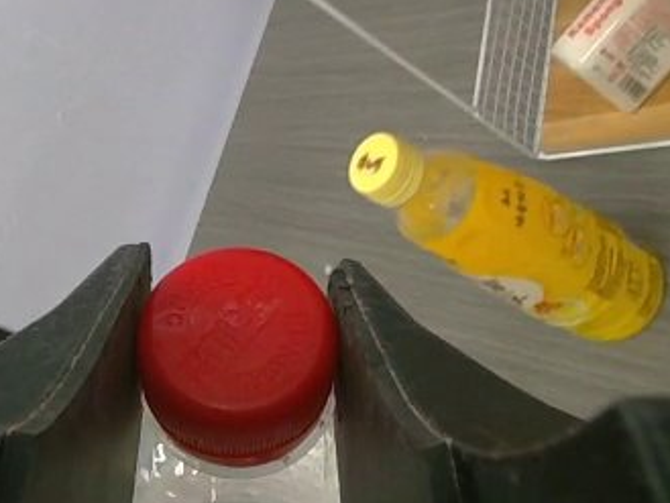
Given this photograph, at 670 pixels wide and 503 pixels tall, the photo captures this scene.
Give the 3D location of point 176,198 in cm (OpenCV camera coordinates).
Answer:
(-18.2, -6.1, 89.8)

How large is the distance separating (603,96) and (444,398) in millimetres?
488

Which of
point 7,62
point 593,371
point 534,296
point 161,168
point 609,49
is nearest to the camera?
point 534,296

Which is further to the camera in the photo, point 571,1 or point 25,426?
point 571,1

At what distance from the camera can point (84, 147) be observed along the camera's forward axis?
81.5 centimetres

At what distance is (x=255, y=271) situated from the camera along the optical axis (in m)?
0.13

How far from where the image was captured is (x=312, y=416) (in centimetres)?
12.1

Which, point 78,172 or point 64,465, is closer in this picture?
point 64,465

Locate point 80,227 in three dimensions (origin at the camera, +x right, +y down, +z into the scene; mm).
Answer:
(-271, -26, 827)

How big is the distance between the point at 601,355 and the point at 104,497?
438 mm

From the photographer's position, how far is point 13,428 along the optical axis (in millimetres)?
67

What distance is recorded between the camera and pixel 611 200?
1.703ft

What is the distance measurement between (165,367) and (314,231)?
1.941 feet

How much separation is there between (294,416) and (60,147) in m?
0.75

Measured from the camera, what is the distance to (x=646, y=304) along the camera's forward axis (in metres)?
0.47

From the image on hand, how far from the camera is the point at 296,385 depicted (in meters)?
0.12

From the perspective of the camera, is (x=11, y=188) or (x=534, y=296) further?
(x=11, y=188)

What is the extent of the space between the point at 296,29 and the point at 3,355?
0.77m

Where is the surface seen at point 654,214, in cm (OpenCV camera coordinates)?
(19.0, -2.3, 49.8)

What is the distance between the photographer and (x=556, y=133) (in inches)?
21.63

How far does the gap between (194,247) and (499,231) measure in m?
0.50

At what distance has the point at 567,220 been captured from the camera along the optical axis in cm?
41.5

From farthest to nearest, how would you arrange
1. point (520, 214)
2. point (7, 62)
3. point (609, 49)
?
1. point (7, 62)
2. point (609, 49)
3. point (520, 214)
